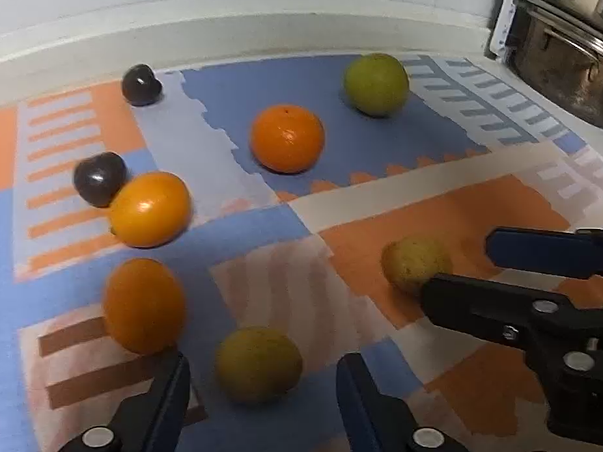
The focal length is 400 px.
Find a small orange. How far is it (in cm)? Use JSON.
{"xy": [286, 137], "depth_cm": 19.7}
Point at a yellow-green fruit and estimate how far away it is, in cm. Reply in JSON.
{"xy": [258, 360], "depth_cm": 11.9}
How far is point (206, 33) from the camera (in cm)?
31.2
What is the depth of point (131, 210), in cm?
15.8
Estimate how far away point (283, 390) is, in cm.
12.3
